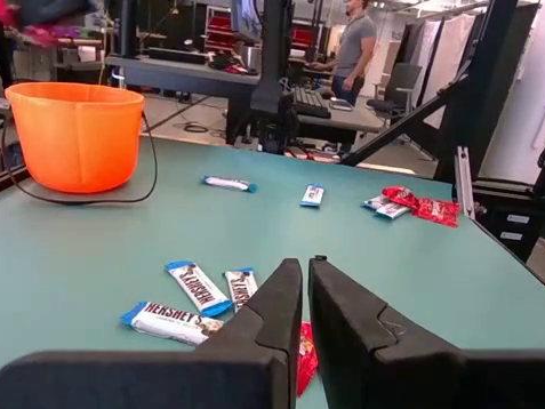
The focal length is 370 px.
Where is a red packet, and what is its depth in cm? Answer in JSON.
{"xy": [437, 210], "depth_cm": 64.9}
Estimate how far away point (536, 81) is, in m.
3.351
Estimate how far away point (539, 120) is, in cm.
332.7
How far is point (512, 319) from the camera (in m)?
0.392
